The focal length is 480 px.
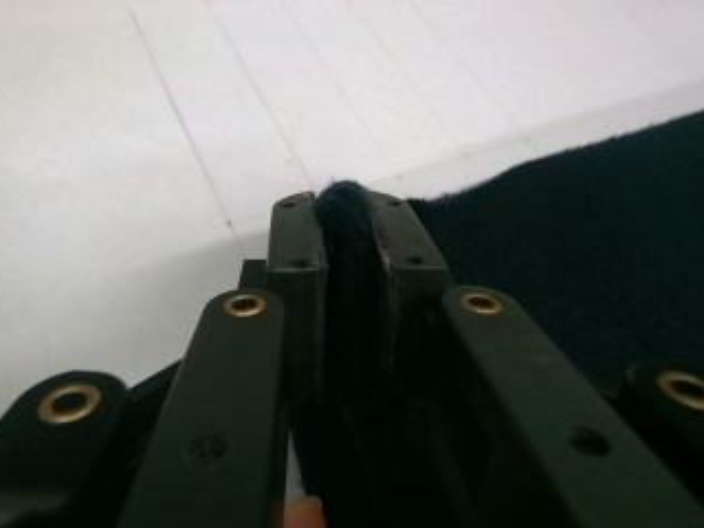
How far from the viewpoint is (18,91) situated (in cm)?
14.4

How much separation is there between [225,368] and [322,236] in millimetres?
42

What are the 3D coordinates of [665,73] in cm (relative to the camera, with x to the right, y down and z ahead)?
(14.8, -9.1, 24.0)

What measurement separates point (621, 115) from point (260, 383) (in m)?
0.212

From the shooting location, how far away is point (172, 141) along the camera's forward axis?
0.149 metres

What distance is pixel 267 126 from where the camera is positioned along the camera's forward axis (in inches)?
6.36

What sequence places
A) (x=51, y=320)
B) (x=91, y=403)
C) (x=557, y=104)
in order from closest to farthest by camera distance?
1. (x=91, y=403)
2. (x=51, y=320)
3. (x=557, y=104)

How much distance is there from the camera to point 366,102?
0.180 metres

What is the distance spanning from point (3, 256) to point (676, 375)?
0.144 meters

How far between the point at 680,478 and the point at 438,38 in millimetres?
196

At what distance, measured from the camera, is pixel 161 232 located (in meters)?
0.132

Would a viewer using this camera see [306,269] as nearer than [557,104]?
Yes

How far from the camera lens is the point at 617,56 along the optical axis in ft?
0.780

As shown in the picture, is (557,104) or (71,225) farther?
(557,104)

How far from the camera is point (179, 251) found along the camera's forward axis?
13.0cm

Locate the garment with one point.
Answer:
(617, 232)

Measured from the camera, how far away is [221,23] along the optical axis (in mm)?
184

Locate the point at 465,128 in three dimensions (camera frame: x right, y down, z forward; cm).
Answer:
(4.2, -5.1, 18.5)
